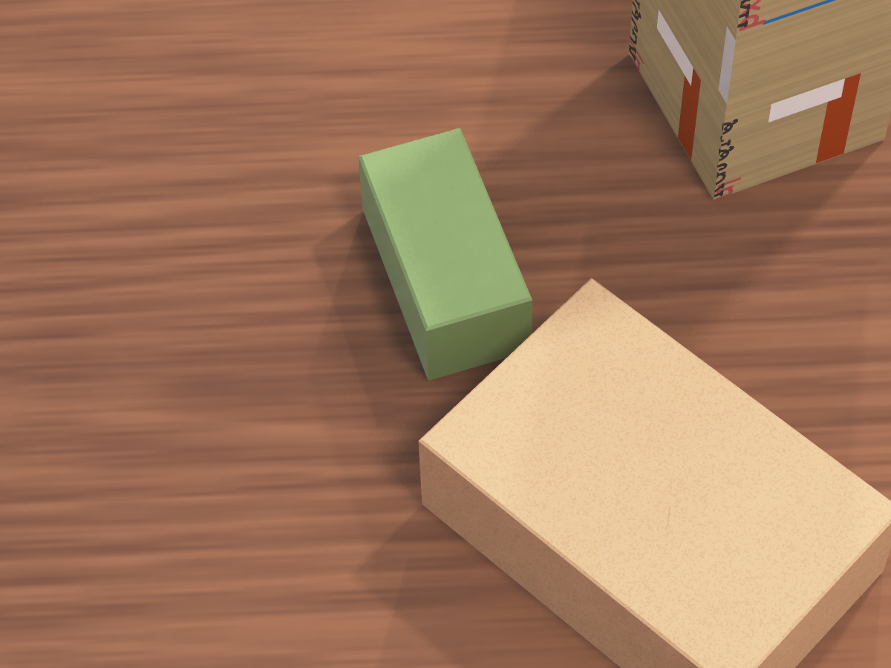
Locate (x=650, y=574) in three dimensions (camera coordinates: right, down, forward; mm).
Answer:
(60, 70, 681)

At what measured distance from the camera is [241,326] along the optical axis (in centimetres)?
77.9

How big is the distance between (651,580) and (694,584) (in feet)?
0.041

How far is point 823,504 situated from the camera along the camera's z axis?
2.270 feet

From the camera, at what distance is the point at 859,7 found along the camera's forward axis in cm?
74.0

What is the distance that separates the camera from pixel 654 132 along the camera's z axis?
81.8 cm

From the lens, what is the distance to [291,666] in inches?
28.11

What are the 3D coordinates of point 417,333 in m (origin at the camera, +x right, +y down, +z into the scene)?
(-0.009, 0.000, 0.759)

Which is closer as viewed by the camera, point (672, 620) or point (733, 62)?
point (672, 620)

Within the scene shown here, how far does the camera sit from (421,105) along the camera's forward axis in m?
0.827

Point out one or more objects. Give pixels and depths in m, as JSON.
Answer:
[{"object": "block", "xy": [445, 253], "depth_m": 0.754}]

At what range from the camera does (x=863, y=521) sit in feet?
2.259

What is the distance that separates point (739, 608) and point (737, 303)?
0.139 meters

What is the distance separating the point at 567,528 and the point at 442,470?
45mm

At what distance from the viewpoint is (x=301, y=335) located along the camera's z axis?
2.549 feet

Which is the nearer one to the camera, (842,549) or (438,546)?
(842,549)

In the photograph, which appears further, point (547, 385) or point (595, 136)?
point (595, 136)

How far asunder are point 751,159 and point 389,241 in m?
0.129
